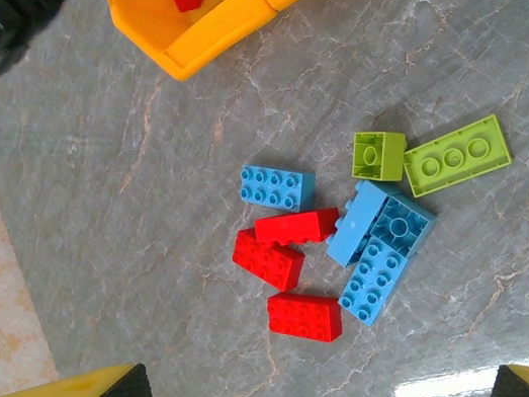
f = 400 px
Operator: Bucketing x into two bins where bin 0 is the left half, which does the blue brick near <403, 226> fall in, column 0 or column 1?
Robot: column 1
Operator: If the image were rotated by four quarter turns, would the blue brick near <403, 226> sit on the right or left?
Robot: right
